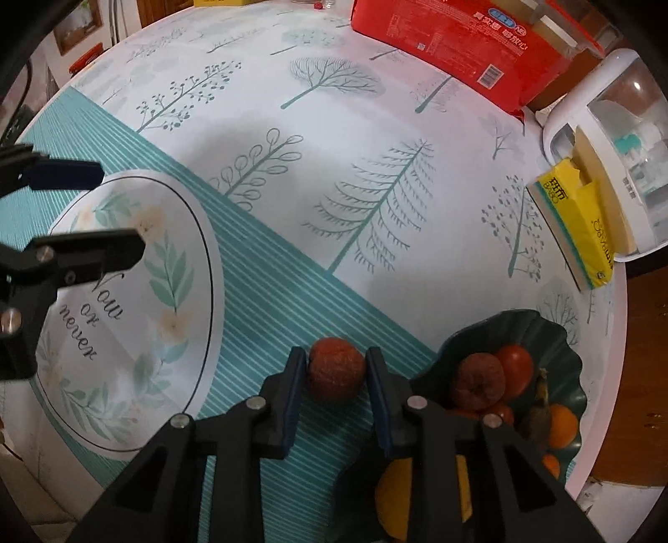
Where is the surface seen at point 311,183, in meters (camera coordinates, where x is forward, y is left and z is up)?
(0.150, 0.015, 0.065)

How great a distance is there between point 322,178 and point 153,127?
0.158 meters

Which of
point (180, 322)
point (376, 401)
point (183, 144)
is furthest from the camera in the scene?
point (183, 144)

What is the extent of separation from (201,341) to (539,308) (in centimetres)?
24.9

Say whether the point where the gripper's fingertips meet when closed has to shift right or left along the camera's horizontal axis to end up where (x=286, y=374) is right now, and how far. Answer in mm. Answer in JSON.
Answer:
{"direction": "left", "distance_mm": 20}

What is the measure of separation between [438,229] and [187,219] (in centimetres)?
16.1

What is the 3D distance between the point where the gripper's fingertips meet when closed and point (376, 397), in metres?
0.042

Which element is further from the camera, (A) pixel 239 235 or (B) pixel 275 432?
(A) pixel 239 235

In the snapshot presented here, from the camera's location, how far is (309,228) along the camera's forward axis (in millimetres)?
144

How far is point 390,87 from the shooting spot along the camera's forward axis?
7.62 inches

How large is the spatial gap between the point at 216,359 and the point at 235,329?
19 mm

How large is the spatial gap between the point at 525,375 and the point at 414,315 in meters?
0.082

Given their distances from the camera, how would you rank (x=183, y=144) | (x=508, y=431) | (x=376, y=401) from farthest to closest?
(x=183, y=144)
(x=376, y=401)
(x=508, y=431)

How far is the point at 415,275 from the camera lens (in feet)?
0.490

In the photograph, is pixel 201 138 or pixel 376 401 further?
pixel 201 138

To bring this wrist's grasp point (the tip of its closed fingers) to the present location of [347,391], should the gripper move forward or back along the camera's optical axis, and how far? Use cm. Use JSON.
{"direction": "back", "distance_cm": 2.2}

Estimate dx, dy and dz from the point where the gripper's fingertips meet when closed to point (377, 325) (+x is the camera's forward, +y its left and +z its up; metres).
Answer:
(0.009, -0.022, 0.016)

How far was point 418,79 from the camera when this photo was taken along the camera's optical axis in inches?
8.24

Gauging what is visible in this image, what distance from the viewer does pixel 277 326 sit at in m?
0.129

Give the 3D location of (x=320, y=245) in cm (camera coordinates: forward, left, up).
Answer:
(14.2, 0.8, 2.3)

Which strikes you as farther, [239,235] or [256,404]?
[239,235]

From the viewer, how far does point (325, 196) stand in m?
0.150

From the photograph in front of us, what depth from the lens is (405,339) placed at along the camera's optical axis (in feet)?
0.458

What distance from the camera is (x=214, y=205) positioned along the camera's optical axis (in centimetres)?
13.6

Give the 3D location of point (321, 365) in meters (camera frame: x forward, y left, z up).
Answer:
(0.108, 0.006, -0.034)

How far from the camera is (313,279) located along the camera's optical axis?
13.8cm
